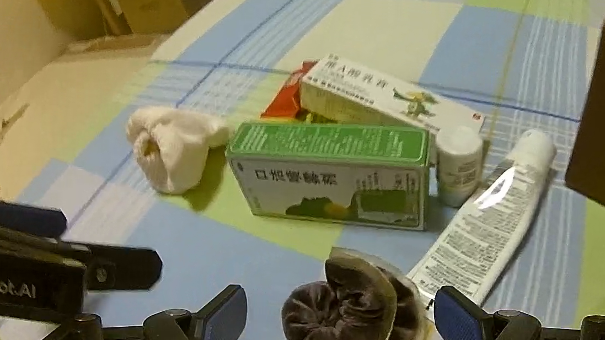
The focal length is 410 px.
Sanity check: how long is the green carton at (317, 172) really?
4.5 inches

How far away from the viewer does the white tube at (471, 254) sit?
8.6 inches

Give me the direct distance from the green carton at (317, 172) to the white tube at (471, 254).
3.8 inches

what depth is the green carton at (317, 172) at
8.9 inches

